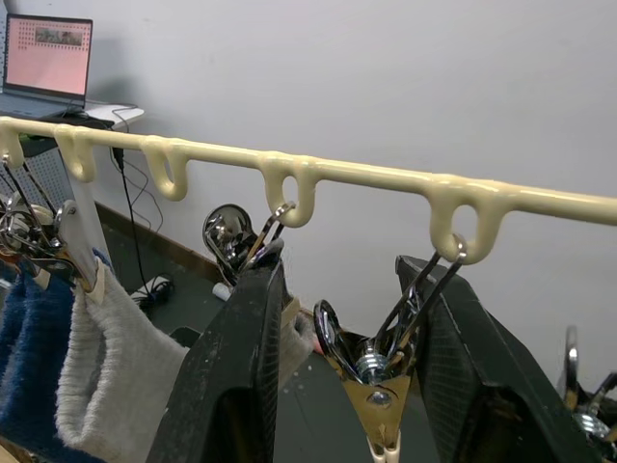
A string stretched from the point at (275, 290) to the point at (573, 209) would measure 60 mm.
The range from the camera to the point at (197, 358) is 65 mm.
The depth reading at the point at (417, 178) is 76 mm.
